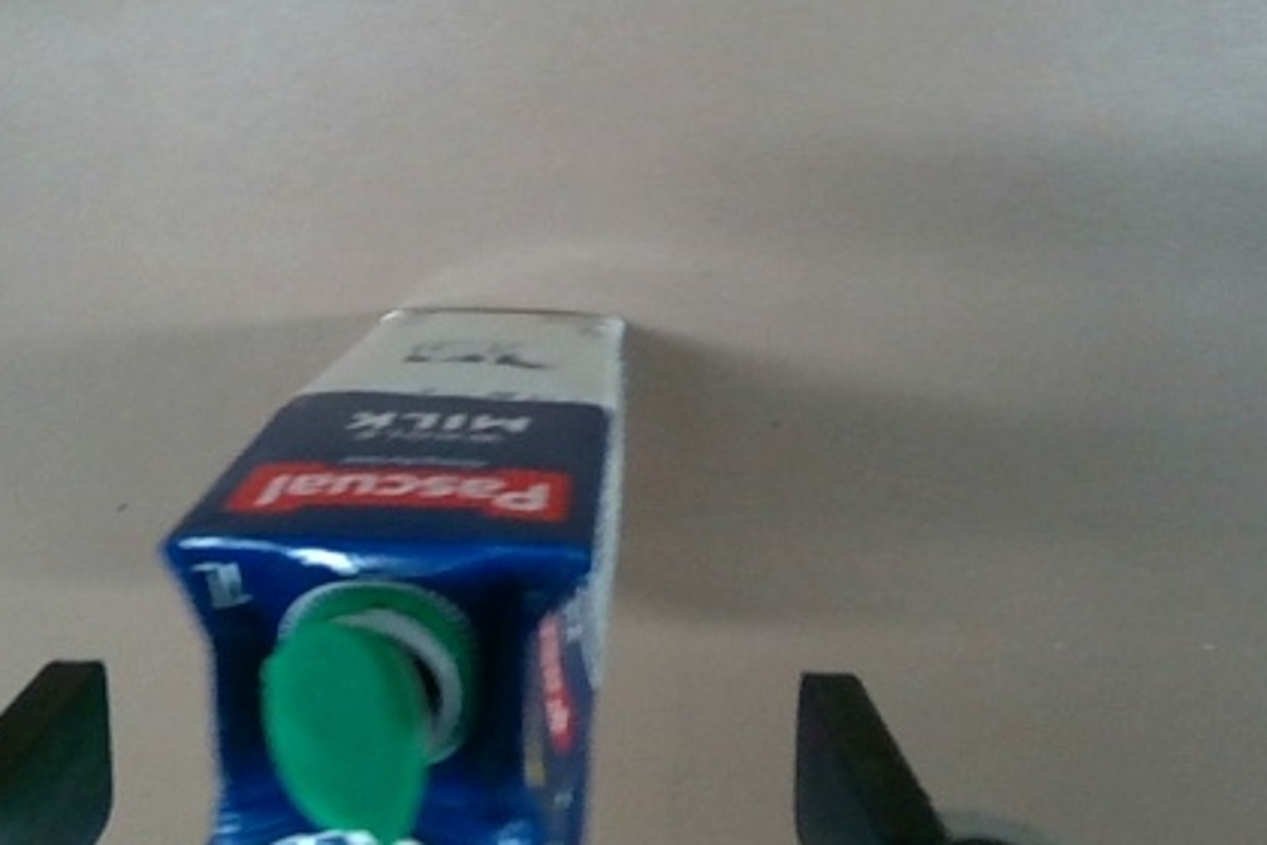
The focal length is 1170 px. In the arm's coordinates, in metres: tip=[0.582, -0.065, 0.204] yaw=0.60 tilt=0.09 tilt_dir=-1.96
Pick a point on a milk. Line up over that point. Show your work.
Milk: at (414, 659)
Going straight down, the gripper lands at: (466, 692)
Gap right in the image ≈ -0.007 m
Gap up in the image ≈ 0.005 m
Image right, in the arm's axes = (cos(yaw), sin(yaw)) = (cos(0.60), sin(0.60)) = (0.825, 0.565)
Image up, in the arm's axes = (-sin(yaw), cos(yaw)) = (-0.565, 0.825)
Move = gap right × image right + gap up × image up = -0.007 × (0.825, 0.565) + 0.005 × (-0.565, 0.825) = (-0.009, 0.000) m
New position = tip + move = (0.582, -0.065) + (-0.009, 0.000) = (0.573, -0.065) m
Length of the move = √((-0.009)² + 0.000²) = 0.009 m
Already lined up (within 0.02 m)? 0.009 < 0.02, so yes
